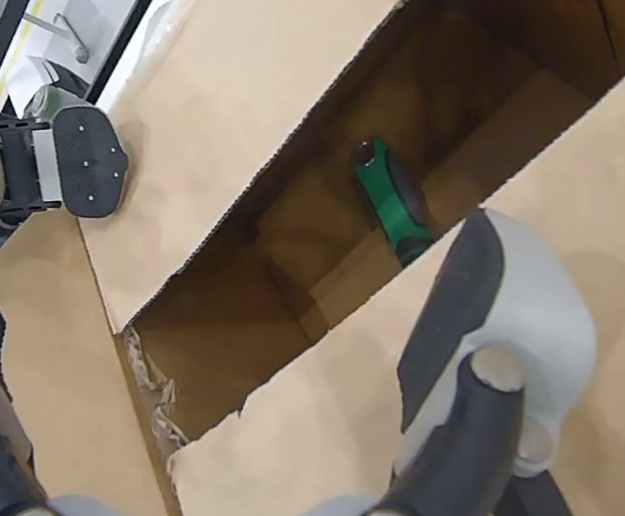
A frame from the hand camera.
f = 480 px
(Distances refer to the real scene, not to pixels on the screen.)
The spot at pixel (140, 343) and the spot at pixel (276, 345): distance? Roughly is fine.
Approx. 10 centimetres
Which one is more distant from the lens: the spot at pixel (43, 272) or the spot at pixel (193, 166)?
The spot at pixel (43, 272)
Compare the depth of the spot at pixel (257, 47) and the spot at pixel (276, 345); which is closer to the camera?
The spot at pixel (257, 47)
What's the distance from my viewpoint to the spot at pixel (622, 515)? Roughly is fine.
Approx. 12 centimetres
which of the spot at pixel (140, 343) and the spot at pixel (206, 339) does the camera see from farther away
The spot at pixel (206, 339)
